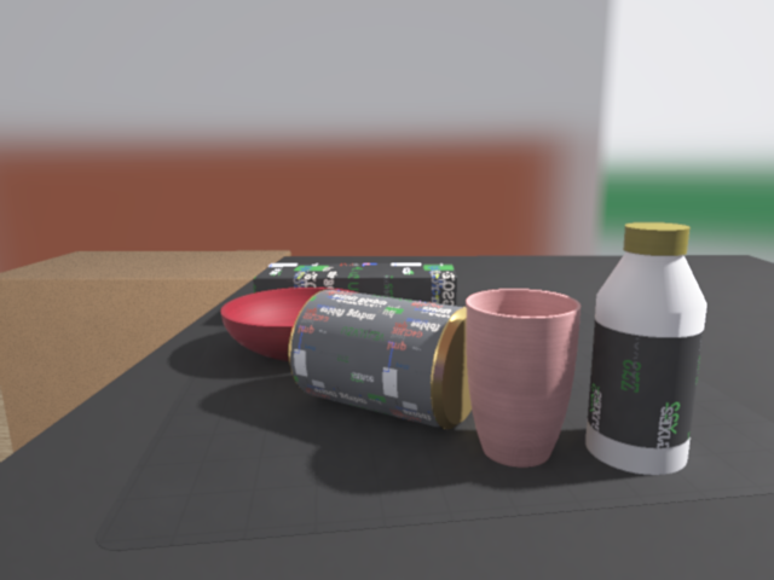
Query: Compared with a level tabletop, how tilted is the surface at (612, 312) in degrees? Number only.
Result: 90
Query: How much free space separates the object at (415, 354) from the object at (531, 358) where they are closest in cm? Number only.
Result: 0.8
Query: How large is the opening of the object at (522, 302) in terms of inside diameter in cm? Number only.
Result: 5.6
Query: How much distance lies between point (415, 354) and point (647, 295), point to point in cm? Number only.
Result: 12.4
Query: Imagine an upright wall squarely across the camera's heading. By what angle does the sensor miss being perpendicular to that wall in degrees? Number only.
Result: 76
